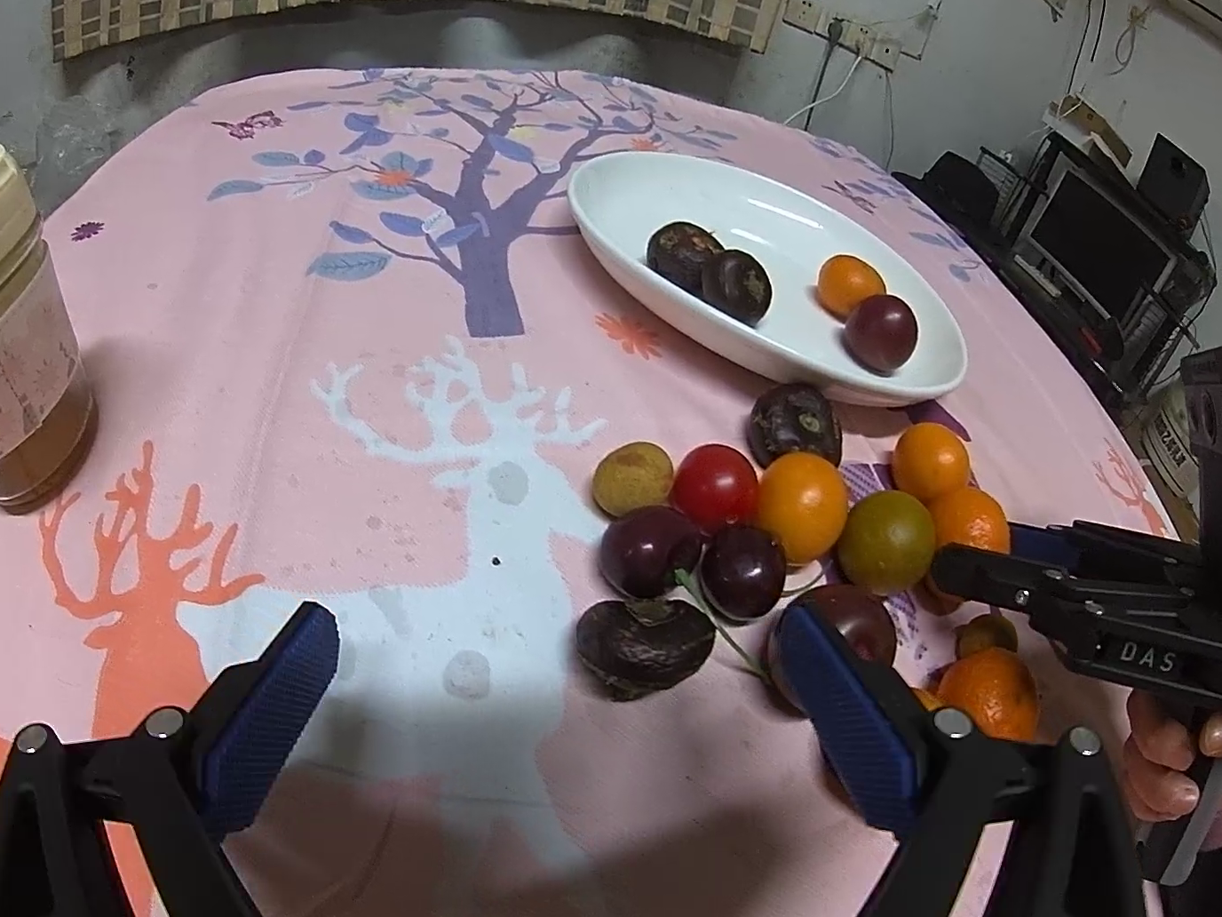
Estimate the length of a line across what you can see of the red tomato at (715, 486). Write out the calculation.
Real span ≈ 3.1 cm
Edges: (682, 459), (755, 519)
Span in the image = √((755 − 682)² + (519 − 459)²) = 94 px
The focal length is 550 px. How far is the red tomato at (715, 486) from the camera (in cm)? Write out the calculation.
Depth = focal length × real span ÷ span in the image = 550 × 3.1 ÷ 94 = 18.1 cm
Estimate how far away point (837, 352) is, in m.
0.265
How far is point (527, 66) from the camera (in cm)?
86.9
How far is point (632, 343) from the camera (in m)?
0.237
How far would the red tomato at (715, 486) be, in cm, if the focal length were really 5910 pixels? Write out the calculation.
Depth = focal length × real span ÷ span in the image = 5910 × 3.1 ÷ 94 = 194.9 cm
